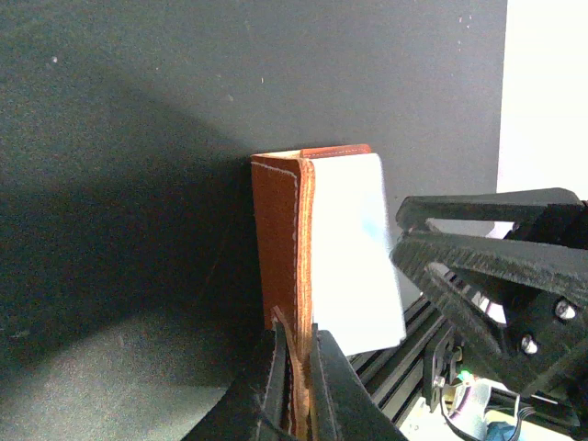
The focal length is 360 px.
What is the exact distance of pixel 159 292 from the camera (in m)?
0.114

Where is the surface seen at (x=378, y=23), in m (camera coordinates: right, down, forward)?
(0.049, -0.119, 0.212)

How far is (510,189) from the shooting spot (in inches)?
23.23

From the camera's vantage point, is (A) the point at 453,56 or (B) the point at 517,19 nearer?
(A) the point at 453,56

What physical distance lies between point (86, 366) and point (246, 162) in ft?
0.275

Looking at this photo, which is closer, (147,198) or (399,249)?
(147,198)

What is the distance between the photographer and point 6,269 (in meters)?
0.082

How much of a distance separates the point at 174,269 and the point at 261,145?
59 millimetres

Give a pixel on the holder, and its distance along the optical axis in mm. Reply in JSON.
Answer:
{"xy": [276, 230], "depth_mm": 106}

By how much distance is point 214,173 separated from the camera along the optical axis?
0.416ft

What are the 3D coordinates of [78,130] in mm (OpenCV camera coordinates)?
(-55, -24, 91)

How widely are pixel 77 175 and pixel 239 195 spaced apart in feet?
0.186

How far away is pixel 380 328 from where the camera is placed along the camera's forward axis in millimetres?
194

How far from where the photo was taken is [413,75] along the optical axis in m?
0.262

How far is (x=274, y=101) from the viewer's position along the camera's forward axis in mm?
148

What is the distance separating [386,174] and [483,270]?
0.112 m

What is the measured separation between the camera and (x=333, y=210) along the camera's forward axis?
0.594 feet

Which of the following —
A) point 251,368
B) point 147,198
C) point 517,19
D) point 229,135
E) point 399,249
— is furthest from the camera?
point 517,19
